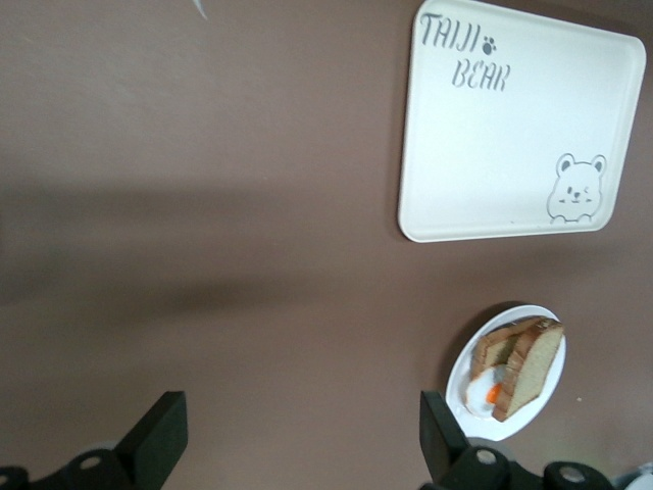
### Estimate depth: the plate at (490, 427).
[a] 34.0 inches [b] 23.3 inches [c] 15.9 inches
b

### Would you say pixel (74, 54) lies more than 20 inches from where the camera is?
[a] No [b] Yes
a

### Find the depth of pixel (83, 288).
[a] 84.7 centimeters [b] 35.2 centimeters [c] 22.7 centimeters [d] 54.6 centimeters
b

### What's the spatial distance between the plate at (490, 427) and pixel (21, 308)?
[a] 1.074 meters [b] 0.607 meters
b

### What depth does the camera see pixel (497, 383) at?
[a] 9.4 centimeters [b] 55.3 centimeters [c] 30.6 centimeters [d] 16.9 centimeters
b

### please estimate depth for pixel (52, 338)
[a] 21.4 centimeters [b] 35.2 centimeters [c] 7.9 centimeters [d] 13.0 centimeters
b

